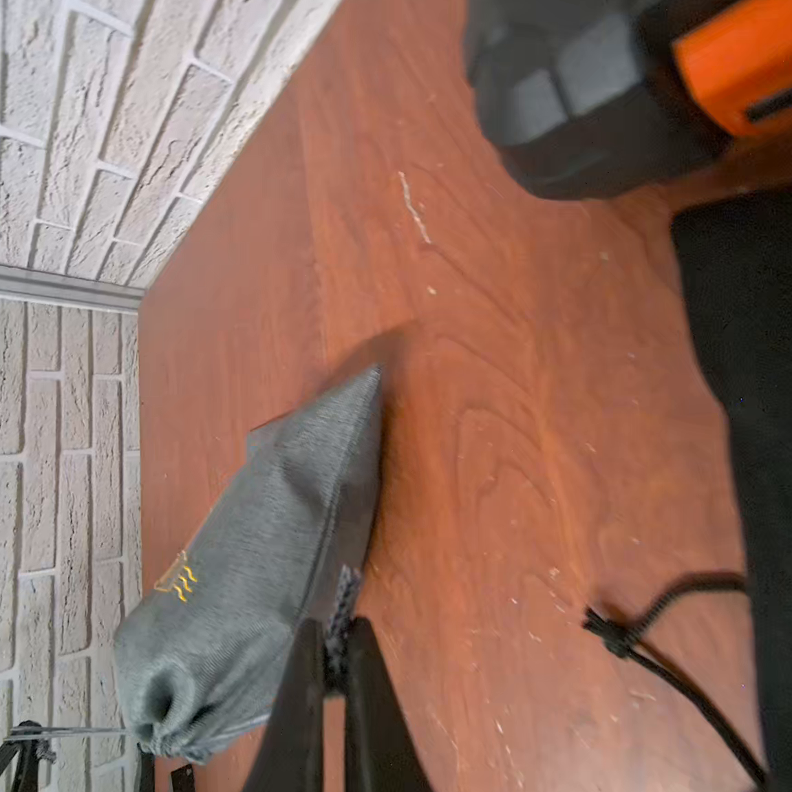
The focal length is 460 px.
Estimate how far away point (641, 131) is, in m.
0.12
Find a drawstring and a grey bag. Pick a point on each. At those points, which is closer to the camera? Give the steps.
Drawstring: pixel (618, 636), depth ≈ 16.7 cm
Grey bag: pixel (201, 644), depth ≈ 23.9 cm
Comparison: 16.7 < 23.9
Closer to the camera: drawstring
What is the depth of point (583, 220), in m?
0.19
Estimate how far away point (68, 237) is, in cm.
64.6
